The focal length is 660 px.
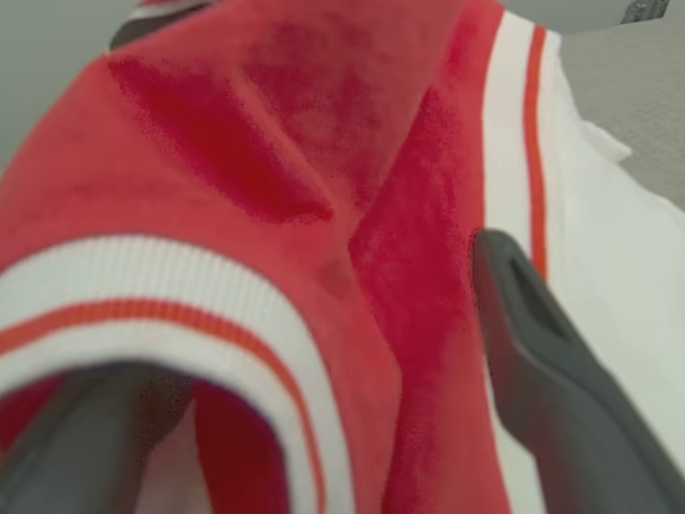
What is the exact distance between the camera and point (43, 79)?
1.844 feet

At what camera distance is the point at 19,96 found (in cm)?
55.9

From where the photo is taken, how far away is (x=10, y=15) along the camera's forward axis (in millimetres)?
509

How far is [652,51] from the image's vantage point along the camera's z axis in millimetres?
465

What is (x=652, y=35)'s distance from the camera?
0.494 m

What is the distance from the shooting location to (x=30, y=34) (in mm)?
528

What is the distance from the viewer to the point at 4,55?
52.7cm

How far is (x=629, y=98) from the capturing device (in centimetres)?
39.8
